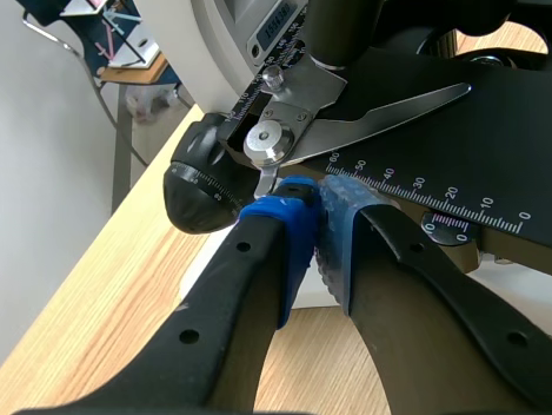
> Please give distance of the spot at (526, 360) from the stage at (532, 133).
around 0.083 m
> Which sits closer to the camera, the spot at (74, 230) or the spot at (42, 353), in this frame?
the spot at (42, 353)
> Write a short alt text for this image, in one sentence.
Blue-tipped gripper fingers at the metal clip of a black microscope stage.
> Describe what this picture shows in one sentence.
A gripper with blue-tipped fingers reaches toward a metal clip and knob on the black, ruler-marked platform of what looks like a microscope, which sits on a light wooden table.
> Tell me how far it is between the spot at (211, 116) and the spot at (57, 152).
around 1.169 m
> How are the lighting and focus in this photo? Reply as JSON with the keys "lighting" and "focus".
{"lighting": "bright and fairly even", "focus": "mostly sharp, with the scale markings readable"}
